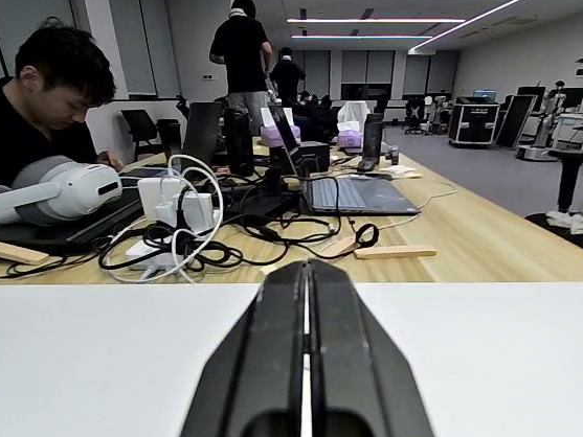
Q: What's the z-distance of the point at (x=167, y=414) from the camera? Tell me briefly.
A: I'd say 9.5 in.
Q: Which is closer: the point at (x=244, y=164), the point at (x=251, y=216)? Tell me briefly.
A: The closer one is the point at (x=251, y=216).
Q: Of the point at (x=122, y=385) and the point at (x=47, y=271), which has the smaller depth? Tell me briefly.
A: The point at (x=122, y=385), I think.
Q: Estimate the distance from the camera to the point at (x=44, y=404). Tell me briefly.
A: I'd estimate 10.0 in.
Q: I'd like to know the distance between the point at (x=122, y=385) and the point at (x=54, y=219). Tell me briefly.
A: Around 17.0 in.
